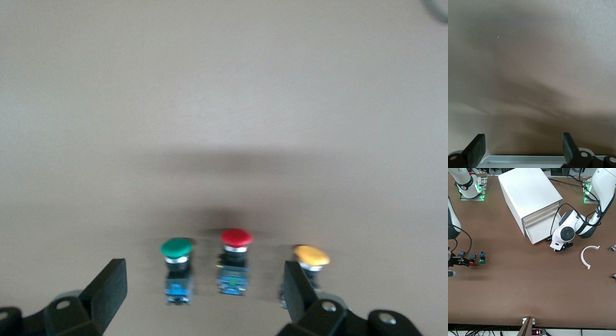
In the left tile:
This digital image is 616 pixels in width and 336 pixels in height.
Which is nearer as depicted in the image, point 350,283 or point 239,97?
point 239,97

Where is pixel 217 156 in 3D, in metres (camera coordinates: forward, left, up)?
(0.348, 0.011, 0.017)

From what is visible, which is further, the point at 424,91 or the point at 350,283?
the point at 350,283

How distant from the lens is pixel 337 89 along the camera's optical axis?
0.332 m

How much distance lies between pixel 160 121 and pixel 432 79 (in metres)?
0.338

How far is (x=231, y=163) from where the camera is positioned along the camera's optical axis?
34.9 cm

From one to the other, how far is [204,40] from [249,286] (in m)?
0.326

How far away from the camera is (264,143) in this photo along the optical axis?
1.128 feet

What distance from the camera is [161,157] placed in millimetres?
352

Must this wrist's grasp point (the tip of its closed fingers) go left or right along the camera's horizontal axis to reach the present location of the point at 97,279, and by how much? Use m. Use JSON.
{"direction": "left", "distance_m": 0.050}

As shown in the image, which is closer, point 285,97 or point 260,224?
point 285,97

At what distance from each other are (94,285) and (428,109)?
394mm

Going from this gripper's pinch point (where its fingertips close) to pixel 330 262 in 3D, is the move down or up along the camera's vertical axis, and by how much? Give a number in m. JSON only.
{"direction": "down", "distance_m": 0.065}

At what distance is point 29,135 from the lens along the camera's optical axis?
0.355 m

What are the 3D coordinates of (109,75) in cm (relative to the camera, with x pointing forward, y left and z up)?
(34.0, 14.7, 11.9)

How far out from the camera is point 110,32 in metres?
0.333

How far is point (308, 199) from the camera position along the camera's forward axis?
0.351 m

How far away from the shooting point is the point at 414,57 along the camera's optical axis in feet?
1.060

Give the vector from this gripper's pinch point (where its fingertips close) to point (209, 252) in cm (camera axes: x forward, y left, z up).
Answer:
(20.3, 1.1, -5.4)

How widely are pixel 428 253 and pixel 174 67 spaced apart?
40.9 cm

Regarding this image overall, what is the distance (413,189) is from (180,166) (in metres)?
0.301

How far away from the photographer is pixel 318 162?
1.130 ft

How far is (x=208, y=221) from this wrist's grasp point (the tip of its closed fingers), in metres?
0.197

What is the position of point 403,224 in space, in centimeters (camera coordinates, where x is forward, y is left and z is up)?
(35.1, -23.2, -7.3)

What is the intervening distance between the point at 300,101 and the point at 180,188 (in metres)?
0.189
